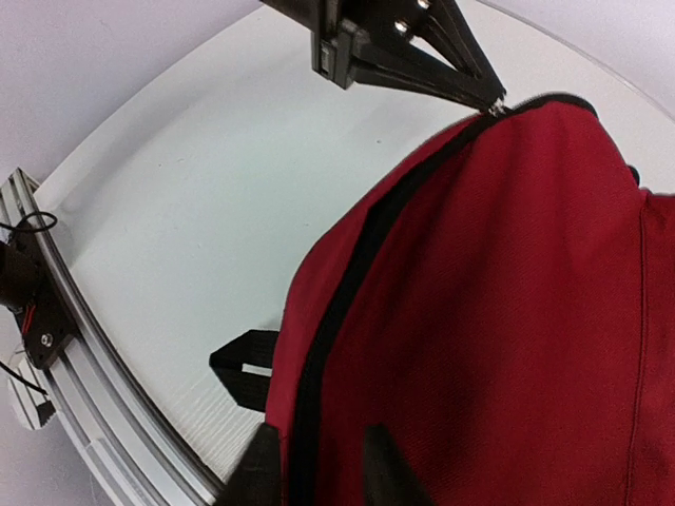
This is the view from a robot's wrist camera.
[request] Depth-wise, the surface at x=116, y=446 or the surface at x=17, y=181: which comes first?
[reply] surface at x=116, y=446
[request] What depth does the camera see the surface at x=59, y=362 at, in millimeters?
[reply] 289
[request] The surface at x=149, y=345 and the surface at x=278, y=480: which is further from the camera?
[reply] surface at x=149, y=345
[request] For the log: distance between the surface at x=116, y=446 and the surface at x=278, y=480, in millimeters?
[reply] 281
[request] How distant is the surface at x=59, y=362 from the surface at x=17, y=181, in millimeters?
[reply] 289
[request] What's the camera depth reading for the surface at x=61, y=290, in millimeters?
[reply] 317
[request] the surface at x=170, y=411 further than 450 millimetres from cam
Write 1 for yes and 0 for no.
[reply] 0
